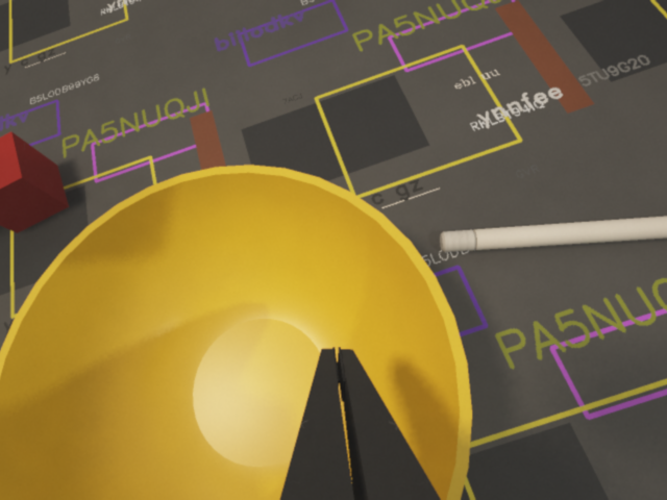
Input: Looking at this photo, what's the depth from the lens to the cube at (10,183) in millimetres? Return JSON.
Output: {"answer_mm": 182}
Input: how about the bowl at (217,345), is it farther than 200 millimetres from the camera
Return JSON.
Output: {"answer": false}
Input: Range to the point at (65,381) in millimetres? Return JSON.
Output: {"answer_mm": 141}
